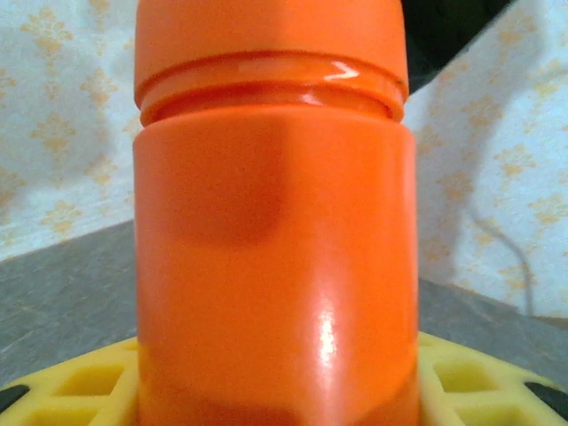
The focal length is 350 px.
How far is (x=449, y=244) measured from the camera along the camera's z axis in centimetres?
62.4

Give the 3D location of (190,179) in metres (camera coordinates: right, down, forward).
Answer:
(-0.013, -0.005, 0.052)

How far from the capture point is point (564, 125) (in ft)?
1.68

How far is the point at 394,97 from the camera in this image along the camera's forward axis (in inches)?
2.38

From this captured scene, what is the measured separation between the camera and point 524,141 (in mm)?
537

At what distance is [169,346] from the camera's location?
5.4 centimetres

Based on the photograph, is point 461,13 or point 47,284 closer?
point 461,13

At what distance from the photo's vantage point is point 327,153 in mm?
50

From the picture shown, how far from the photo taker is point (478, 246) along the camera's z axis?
0.60m

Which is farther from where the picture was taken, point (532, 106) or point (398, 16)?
point (532, 106)

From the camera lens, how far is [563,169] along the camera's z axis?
0.53m

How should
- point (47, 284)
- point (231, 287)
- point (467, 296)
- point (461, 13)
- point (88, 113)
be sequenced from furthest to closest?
point (467, 296) → point (88, 113) → point (47, 284) → point (461, 13) → point (231, 287)

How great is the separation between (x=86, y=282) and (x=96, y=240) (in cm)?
11.9

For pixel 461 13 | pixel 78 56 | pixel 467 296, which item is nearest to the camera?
pixel 461 13

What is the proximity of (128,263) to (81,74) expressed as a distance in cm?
27.0

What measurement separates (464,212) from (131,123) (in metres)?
0.58

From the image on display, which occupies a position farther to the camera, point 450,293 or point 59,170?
point 450,293

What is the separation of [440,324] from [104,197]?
550 mm

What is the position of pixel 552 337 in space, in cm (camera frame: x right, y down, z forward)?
(39.2, 17.8, 49.7)

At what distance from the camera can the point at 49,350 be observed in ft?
1.10

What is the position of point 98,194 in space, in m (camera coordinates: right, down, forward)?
(-0.292, -0.031, 0.558)

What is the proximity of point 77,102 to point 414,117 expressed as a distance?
0.53m

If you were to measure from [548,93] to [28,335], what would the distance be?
732 mm
